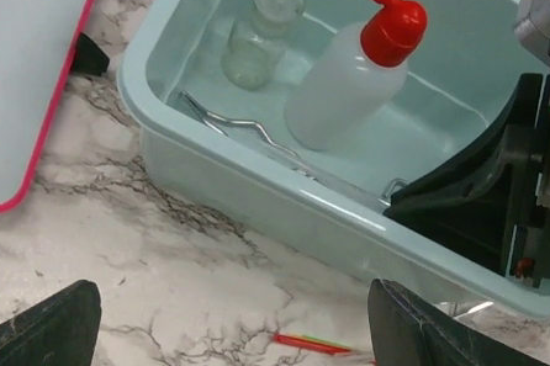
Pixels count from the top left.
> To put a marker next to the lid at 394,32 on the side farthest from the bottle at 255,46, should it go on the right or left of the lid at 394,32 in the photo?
right
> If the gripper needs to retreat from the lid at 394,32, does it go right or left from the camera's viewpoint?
left
